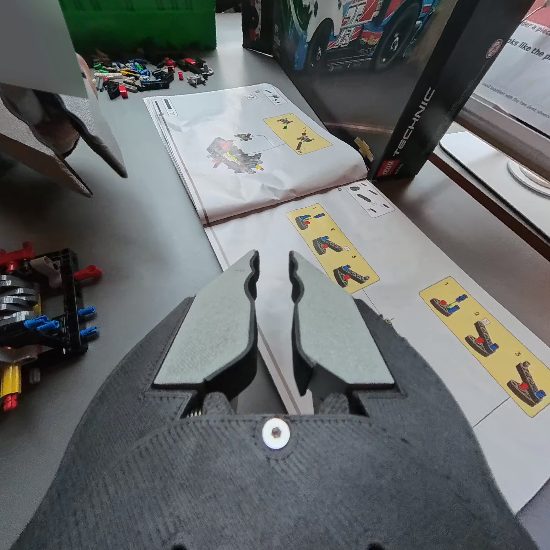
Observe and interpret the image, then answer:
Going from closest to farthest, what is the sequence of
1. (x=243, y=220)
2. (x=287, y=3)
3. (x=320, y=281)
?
1. (x=320, y=281)
2. (x=243, y=220)
3. (x=287, y=3)

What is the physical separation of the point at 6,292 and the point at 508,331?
0.354m

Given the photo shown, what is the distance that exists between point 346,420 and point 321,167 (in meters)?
0.253

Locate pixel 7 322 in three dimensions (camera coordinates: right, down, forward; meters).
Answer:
(-0.156, 0.028, 0.135)

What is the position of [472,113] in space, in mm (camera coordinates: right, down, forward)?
(190, -156, 223)

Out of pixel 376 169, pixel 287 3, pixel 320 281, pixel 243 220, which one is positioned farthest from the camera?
pixel 287 3

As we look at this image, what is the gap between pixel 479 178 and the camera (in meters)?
0.287

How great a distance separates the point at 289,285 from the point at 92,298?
0.494 ft

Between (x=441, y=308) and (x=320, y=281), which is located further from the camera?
(x=441, y=308)

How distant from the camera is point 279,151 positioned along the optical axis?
0.275 metres

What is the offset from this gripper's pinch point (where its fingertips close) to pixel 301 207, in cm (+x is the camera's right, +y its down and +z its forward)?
(2.8, -5.5, 8.2)

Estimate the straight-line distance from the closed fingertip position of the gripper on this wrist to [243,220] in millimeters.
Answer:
84

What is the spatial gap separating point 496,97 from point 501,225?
0.122 m

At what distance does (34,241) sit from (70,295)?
0.079m

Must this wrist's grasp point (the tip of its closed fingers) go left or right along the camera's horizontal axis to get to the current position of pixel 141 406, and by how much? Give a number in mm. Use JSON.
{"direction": "left", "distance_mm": 33}

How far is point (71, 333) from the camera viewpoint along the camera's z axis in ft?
0.508

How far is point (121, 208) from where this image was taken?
0.731ft

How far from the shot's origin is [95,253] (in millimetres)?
196

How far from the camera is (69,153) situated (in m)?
0.229

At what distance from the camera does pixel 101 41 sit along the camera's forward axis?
38.3 centimetres

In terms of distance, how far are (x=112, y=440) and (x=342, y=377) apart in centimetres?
5.8

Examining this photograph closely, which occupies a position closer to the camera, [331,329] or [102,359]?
[331,329]

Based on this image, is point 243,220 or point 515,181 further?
point 515,181

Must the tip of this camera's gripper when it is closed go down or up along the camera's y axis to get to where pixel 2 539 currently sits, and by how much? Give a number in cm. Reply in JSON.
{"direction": "down", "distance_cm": 14.0}

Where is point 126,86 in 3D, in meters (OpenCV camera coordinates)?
(-0.218, -0.278, 0.339)

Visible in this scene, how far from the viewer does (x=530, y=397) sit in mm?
156

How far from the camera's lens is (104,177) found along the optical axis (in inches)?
9.58
